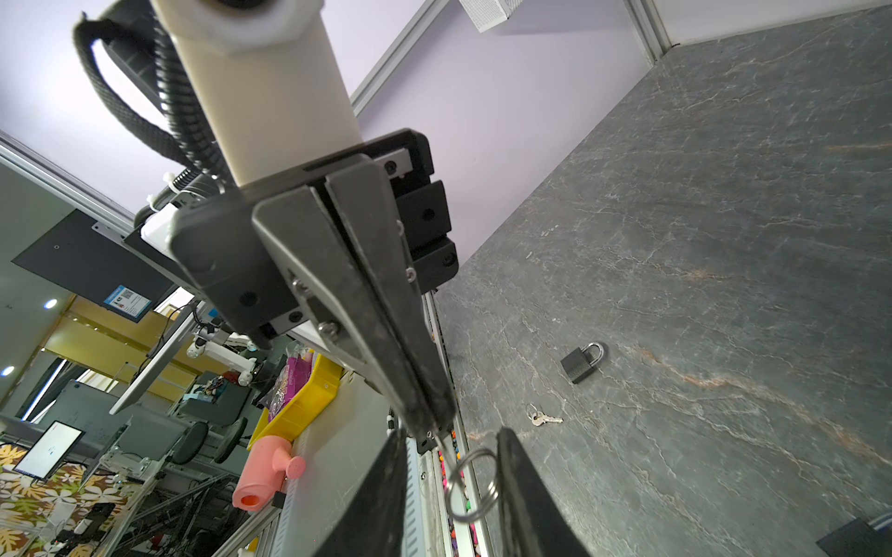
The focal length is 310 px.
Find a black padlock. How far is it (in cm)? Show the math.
Position in the image: (577, 364)
Edges: (566, 373), (603, 346)
Apparent span = √((603 − 566)² + (373 − 346)²) = 46 px
Real span ≈ 5.4 cm
Depth = focal length × real span / apparent span = 310 × 5.4 / 46 = 36.4 cm
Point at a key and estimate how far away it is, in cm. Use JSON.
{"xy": [540, 418], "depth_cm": 37.5}
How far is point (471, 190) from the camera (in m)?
0.74
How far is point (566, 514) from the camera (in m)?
0.30
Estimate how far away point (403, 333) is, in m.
0.08
